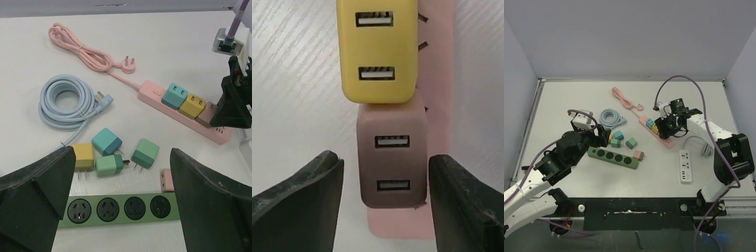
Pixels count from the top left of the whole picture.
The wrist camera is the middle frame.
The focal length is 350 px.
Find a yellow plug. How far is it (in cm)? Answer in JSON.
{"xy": [378, 41], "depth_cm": 11.5}
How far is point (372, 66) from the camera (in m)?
0.12
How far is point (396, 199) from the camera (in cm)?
13.4
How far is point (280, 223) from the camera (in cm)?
7.3
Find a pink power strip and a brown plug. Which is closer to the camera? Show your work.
Pink power strip: pixel (439, 10), depth ≈ 15.3 cm
Brown plug: pixel (390, 157), depth ≈ 12.9 cm
Comparison: 12.9 < 15.3
Closer: brown plug
